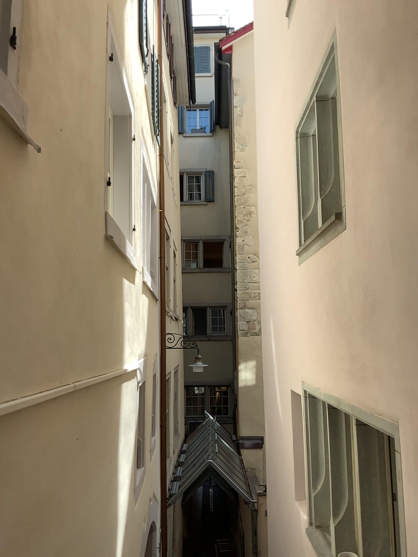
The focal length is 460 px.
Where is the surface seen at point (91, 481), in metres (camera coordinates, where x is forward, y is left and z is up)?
(2.60, 0.66, -1.14)

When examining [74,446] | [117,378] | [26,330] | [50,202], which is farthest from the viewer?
[117,378]

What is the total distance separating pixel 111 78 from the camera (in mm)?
4246

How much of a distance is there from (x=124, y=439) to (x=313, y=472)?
2.13 meters

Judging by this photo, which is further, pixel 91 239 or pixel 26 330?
pixel 91 239

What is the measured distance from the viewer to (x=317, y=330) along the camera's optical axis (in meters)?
3.95

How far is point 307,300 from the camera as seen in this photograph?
14.3ft

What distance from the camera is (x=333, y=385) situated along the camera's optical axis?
3.47 meters

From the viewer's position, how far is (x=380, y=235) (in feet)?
8.18

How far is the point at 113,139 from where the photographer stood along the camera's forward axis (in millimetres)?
4395

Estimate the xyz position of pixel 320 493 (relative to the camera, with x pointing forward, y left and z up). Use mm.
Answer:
(4348, -1033, -2035)

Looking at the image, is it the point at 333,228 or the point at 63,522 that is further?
the point at 333,228

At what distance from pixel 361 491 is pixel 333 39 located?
3.10 m

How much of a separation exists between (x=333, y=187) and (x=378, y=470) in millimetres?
2064

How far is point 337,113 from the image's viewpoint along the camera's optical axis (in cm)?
324

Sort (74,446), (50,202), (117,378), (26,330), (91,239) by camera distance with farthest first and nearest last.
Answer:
(117,378) > (91,239) > (74,446) > (50,202) > (26,330)

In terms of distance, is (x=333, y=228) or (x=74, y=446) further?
(x=333, y=228)

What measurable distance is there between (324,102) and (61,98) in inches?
96.0

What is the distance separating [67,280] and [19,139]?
740mm

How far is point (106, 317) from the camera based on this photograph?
309cm

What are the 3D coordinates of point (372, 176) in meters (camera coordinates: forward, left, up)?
(2.59, -0.91, 0.56)

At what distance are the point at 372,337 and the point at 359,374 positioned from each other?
1.16 feet

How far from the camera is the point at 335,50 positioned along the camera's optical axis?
10.6 feet
